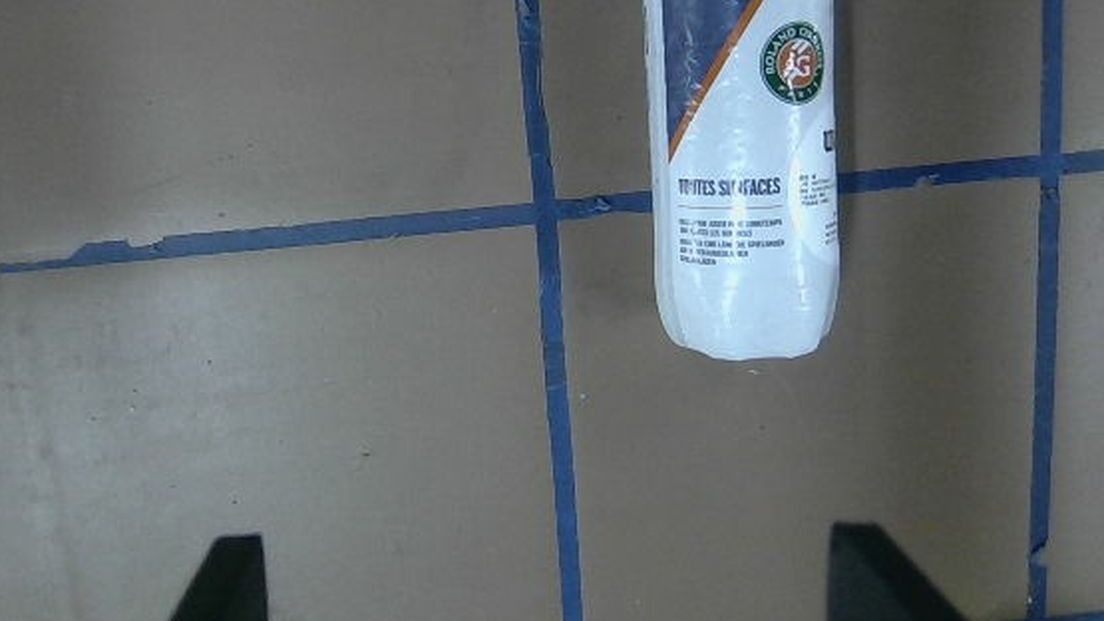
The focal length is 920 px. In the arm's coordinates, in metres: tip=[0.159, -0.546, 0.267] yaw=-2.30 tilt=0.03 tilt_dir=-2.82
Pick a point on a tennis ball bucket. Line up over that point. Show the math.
Tennis ball bucket: at (740, 76)
Going straight down, the gripper lands at: (484, 279)
Error right in the image ~ 0.096 m
Error up in the image ~ 0.090 m
Image right, in the arm's axes = (cos(yaw), sin(yaw)) = (cos(-2.30), sin(-2.30)) = (-0.666, -0.746)
Image up, in the arm's axes = (-sin(yaw), cos(yaw)) = (0.746, -0.666)
Move = error right * image right + error up * image up = 0.096 * (-0.666, -0.746) + 0.090 * (0.746, -0.666) = (0.003, -0.132) m
New position = tip + move = (0.159, -0.546) + (0.003, -0.132) = (0.162, -0.678) m
Length of the move = sqrt(0.003**2 + (-0.132)**2) = 0.132 m
Lined up before moving (within 0.02 m)? 0.132 >= 0.02, so no
